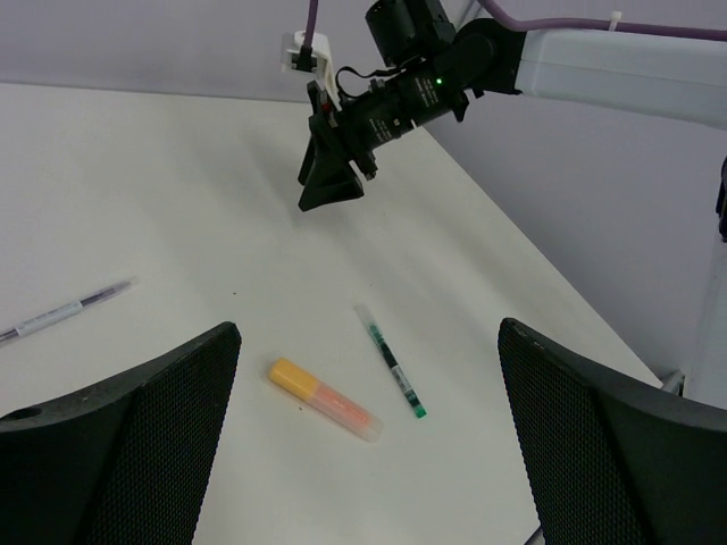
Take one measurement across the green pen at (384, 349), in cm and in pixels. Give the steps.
Real span ≈ 14.4 cm
Edge pixels: (359, 304), (422, 415)
Span in the image = √((422 - 359)² + (415 - 304)²) = 128 px
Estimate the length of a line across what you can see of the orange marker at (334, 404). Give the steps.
Real span ≈ 11.7 cm
Edge pixels: (273, 366), (380, 433)
Span in the image = √((380 - 273)² + (433 - 366)²) = 126 px
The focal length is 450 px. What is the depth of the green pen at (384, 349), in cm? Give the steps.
Depth = focal length × real span / span in the image = 450 × 14.4 / 128 = 50.6 cm
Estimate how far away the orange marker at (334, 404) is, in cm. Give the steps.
Depth = focal length × real span / span in the image = 450 × 11.7 / 126 = 41.8 cm
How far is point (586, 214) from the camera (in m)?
0.790
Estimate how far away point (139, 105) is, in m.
0.589
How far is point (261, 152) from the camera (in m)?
0.634
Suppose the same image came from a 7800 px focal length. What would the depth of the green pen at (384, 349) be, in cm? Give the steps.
Depth = focal length × real span / span in the image = 7800 × 14.4 / 128 = 877.5 cm
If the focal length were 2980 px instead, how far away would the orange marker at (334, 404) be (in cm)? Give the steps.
Depth = focal length × real span / span in the image = 2980 × 11.7 / 126 = 276.7 cm
